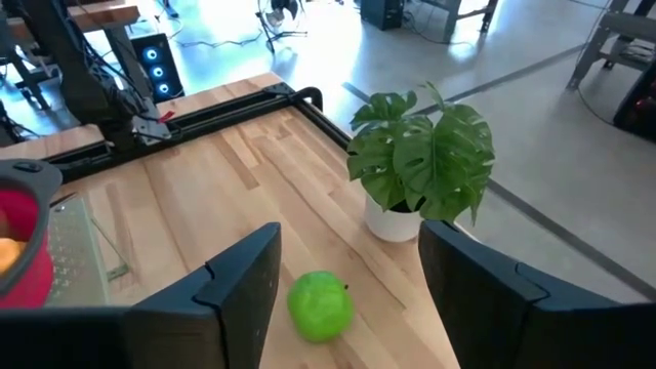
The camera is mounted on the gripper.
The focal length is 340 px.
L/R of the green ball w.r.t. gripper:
left
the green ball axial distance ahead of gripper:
0.204 m
